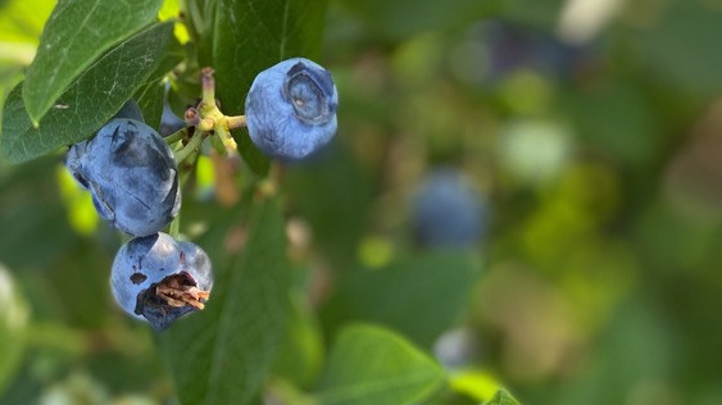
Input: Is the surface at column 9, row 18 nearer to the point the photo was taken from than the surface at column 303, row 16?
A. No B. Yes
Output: A
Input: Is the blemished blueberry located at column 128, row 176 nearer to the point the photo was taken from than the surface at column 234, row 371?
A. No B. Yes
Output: B
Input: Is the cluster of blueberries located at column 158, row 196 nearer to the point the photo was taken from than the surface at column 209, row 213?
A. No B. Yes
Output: B
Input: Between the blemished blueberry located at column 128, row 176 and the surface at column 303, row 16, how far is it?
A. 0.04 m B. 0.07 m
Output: A
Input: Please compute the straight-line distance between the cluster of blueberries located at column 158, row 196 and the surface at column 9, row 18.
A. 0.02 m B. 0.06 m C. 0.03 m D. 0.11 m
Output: D
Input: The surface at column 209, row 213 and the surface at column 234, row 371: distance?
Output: 0.03 m
